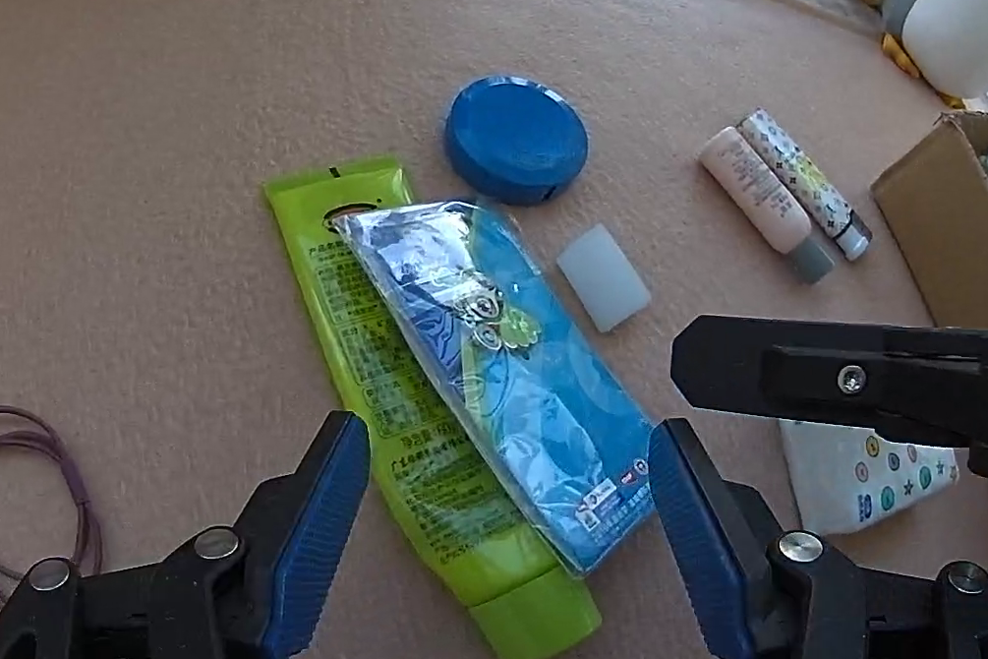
Q1. To move the patterned white tube at [806, 185] farther from the middle of the picture, which way would it have to go, left or right?
A1. right

Q2. Which of the blue packet at [506, 362] or the patterned white tube at [806, 185] could be slid left, as the camera sees it, without getting any closer to the other?
A2. the blue packet

Q3. The tissue pack would end up on which side, right or left, if the picture were turned through 180°?
A3. left

Q4. If the tissue pack stays put and the green tube at [398, 401] is nudged sideways toward it, is the green tube at [398, 401] nudged right or left?
A4. right

